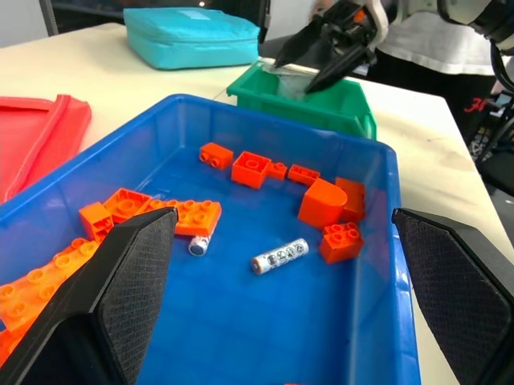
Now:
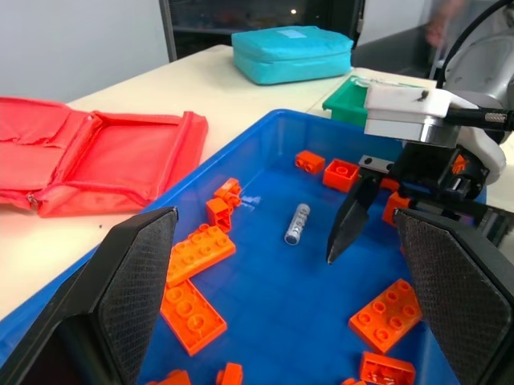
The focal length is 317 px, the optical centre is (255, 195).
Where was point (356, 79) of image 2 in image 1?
[263, 64]
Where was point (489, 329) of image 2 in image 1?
on the gripper
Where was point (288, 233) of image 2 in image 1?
[193, 242]
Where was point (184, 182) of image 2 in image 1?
[41, 185]
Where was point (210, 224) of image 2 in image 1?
[88, 239]
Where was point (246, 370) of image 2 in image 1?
out of view
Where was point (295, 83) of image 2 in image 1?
[199, 70]
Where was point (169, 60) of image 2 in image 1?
[48, 34]
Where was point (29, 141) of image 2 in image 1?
out of view
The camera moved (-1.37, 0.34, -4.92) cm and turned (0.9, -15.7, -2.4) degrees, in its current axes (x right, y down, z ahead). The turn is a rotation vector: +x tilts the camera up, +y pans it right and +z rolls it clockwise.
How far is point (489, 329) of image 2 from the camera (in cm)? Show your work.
In image 1: it moves with the camera, so can't triangulate
Depth by eye ~ 6.0 cm
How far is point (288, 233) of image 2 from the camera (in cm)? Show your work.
In image 1: (193, 242)
Lens distortion: small
With the camera's turn undone = (193, 242) rotated by (-0.9, 15.7, 2.4) degrees = (279, 246)
Parallax in y = 246 - 233 = 13 px
Pixels from centre = 246 - 195 = 51 px
Depth = (focal length * move down - pixels from centre * move ahead) / parallax = (317 * 0.34 - 51 * (-4.92)) / 13 = (107.78 - (-250.92)) / 13 = 358.7 / 13 = 27.6 cm
